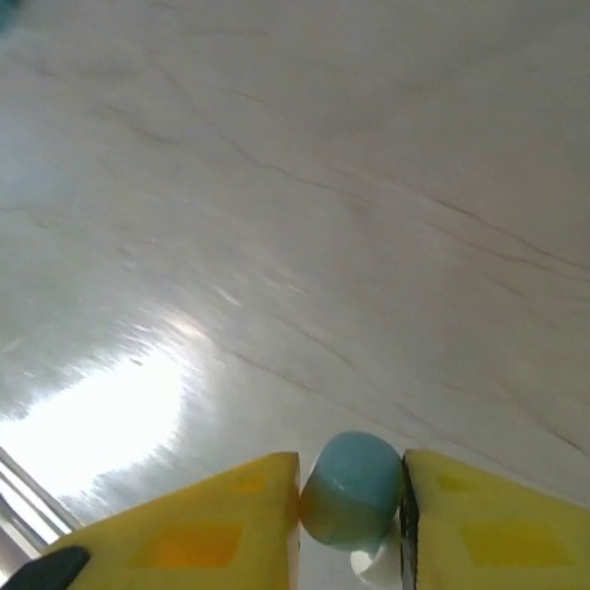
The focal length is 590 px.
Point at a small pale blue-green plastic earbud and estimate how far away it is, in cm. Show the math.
Position in the image: (352, 487)
Endpoints: (334, 546), (371, 435)
Apparent size = sqrt((371 - 334)^2 + (546 - 435)^2) = 117 px
Actual size ≈ 1.8 cm
Distance from the camera = focal length * actual size / apparent size = 590 * 1.8 / 117 = 9.1 cm
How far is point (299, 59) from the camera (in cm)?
9.6
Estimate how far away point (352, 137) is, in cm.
9.6
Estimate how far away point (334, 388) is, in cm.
12.4
